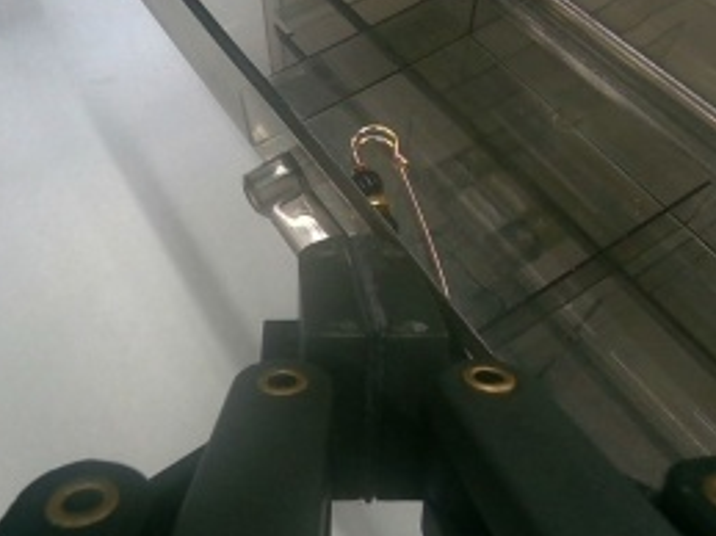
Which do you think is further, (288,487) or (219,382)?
(219,382)

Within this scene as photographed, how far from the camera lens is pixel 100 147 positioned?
23.5 cm

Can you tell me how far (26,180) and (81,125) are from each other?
3.3 centimetres

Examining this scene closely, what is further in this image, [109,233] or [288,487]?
[109,233]

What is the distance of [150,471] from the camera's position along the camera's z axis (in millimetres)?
171

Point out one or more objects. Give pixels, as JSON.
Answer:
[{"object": "pin", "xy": [396, 197]}]

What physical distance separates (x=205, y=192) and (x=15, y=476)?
0.380 ft

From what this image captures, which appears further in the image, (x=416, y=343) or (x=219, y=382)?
(x=219, y=382)

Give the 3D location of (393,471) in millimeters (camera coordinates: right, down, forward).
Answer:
(5, 28, 83)

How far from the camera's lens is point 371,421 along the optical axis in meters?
0.083

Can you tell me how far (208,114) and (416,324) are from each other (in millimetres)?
189

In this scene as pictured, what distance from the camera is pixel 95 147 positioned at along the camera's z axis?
0.771 ft

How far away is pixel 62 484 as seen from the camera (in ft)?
0.188

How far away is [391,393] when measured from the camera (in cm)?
8.1

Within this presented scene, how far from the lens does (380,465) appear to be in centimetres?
8.3

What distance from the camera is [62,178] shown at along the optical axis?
22.7 cm

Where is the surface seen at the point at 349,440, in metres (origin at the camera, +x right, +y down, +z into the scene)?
(-0.001, 0.024, 0.083)

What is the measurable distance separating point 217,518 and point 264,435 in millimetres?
13
